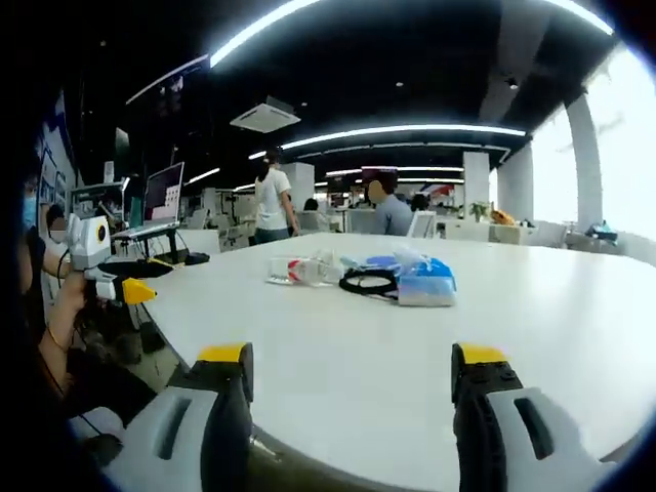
Order the spot at (x=449, y=247) and the blue tissue pack at (x=422, y=279) by distance to the camera: which is closest? Tell me briefly.
Closer: the blue tissue pack at (x=422, y=279)

In terms of distance to the camera, which is greater: the spot at (x=215, y=200) or the spot at (x=197, y=134)? Tell me briefly.
I'd go with the spot at (x=215, y=200).

How much distance separates the camera from the spot at (x=375, y=110)? Answer in metres. Tell me briefly.
3.32 m or so.

is the spot at (x=332, y=374) closer than 0.1 m to the camera
Answer yes or no.
No.

What's the z-distance of the spot at (x=340, y=109) from the camera? Answer in metres. Tell me briefly.
The depth is 3.33 m.

How far apart, point to point, are the blue tissue pack at (x=422, y=279) and the spot at (x=375, y=110)? Answer in metres. Tell me briefly.
Somewhere around 3.95 m.

How far into the scene is the spot at (x=200, y=306), counting from the camera? Answer in metres. Tell me briefly.
0.32 m or so.

